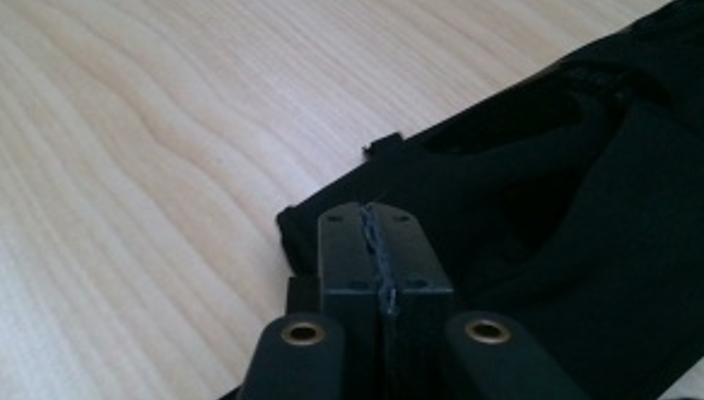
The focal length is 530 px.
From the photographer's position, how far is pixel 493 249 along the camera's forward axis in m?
0.155

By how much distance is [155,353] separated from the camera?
13.9 centimetres

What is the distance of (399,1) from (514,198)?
4.08 inches

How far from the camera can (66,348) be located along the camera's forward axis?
0.139m

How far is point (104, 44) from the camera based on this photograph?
0.203 metres

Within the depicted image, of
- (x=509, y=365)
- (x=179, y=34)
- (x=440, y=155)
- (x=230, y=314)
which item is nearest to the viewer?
(x=509, y=365)

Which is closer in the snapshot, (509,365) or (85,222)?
(509,365)

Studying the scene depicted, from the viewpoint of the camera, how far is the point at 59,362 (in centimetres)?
13.7

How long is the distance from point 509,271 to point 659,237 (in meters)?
0.047

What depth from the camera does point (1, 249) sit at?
0.506 ft

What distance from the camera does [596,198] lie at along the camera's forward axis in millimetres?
159

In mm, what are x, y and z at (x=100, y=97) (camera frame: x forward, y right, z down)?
(189, -93, -38)

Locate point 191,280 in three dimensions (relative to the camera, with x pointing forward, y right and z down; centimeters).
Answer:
(15.0, -4.7, 2.4)

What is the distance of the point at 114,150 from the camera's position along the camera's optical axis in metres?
0.175

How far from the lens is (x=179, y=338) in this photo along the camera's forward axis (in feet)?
0.464

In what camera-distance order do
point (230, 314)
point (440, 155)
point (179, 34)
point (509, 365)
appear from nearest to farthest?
point (509, 365), point (230, 314), point (440, 155), point (179, 34)

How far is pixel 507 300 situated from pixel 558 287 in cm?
1.5

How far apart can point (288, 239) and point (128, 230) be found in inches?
2.01

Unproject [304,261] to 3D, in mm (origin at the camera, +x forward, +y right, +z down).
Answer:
(144, -13, 17)

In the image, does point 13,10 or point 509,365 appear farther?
point 13,10

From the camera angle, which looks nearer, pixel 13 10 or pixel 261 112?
pixel 261 112

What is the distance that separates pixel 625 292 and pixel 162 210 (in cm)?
13.6

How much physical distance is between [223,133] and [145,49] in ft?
0.182
